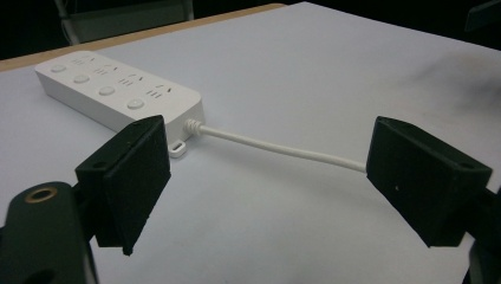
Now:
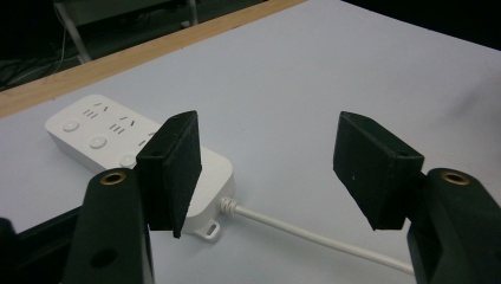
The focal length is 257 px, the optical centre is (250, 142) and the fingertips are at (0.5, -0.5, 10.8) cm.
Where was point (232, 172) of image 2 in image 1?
[200, 100]
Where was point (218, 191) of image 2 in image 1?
[183, 112]
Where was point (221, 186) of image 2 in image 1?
[187, 109]
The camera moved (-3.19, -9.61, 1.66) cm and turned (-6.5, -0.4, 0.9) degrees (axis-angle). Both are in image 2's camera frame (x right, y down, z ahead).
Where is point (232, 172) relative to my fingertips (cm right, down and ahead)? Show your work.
Same point in image 1: (200, 100)
Lens distortion: small
Corrected for the turn = (200, 100) rotated by (6.5, 0.4, -0.9) degrees = (200, 70)
Disparity in y = 70 − 172 = -102 px
Pixels from centre = 70 − 142 = -72 px
Depth = (focal length × move down − pixels from centre × move ahead) ÷ disparity = (257 × (-9.61) − (-72) × 1.66) ÷ (-102) = (-2469.77 − (-119.52)) ÷ (-102) = -2350.25 ÷ (-102) = 23.0 cm
Right of the camera = (x − centre x) × depth ÷ focal length = (232 − 250) × 23.0 ÷ 257 = -1.6 cm
Down from the camera = (y − centre y) × depth ÷ focal length = (172 − 142) × 23.0 ÷ 257 = 2.7 cm
From the fingertips = (right, down, depth) − fingertips = (-1.6, 2.7, 23.0) − (0.5, -0.5, 10.8) = (-2.1, 3.2, 12.2) cm
Between the fingers? no
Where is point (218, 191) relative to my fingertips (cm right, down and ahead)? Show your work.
Same point in image 1: (183, 112)
Lens distortion: small
Corrected for the turn = (183, 112) rotated by (6.5, 0.4, -0.9) degrees = (183, 83)
Disparity in y = 83 − 191 = -108 px
Pixels from centre = 83 − 142 = -59 px
Depth = (focal length × move down − pixels from centre × move ahead) ÷ disparity = (257 × (-9.61) − (-59) × 1.66) ÷ (-108) = (-2469.77 − (-97.94)) ÷ (-108) = -2371.83 ÷ (-108) = 22.0 cm
Right of the camera = (x − centre x) × depth ÷ focal length = (218 − 250) × 22.0 ÷ 257 = -2.7 cm
Down from the camera = (y − centre y) × depth ÷ focal length = (191 − 142) × 22.0 ÷ 257 = 4.2 cm
From the fingertips = (right, down, depth) − fingertips = (-2.7, 4.2, 22.0) − (0.5, -0.5, 10.8) = (-3.2, 4.7, 11.2) cm
Between the fingers? no
